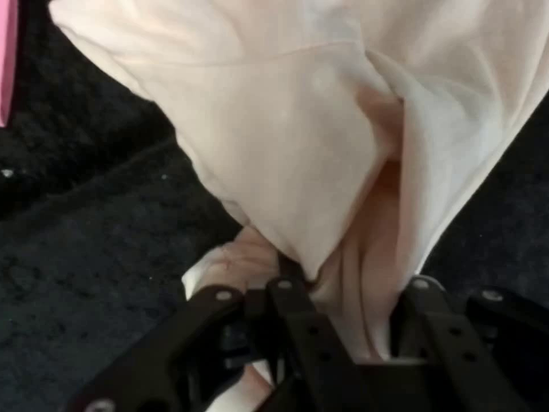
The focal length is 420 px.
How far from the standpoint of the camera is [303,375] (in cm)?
8.3

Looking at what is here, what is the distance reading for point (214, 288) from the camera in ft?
0.393

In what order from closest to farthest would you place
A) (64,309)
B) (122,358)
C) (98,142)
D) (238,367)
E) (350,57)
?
(122,358), (238,367), (350,57), (98,142), (64,309)

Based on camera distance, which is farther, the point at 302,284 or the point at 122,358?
the point at 302,284

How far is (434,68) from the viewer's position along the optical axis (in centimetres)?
15.6

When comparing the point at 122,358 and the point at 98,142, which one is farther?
the point at 98,142

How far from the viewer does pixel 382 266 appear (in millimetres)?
142

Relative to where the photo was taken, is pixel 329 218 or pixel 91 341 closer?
pixel 329 218

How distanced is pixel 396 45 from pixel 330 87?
0.117ft

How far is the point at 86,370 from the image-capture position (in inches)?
8.78

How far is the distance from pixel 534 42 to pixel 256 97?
10.6 centimetres

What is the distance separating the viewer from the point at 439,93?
0.144 metres

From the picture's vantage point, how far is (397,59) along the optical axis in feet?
0.515

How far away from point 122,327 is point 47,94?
0.397ft

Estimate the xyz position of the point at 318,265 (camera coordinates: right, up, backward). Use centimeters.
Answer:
(1.5, -2.1, -14.5)

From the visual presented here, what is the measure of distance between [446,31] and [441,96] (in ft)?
0.102

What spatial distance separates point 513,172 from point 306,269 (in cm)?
12.4

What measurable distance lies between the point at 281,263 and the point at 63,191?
0.117 m

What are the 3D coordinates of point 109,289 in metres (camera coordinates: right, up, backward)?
(-0.085, -0.043, -0.211)

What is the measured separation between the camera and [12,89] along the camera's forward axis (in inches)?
7.19

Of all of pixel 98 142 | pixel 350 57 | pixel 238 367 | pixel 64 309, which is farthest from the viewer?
pixel 64 309

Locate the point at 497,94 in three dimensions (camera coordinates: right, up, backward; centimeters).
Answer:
(8.0, 4.0, -15.5)

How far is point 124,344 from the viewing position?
0.720 feet
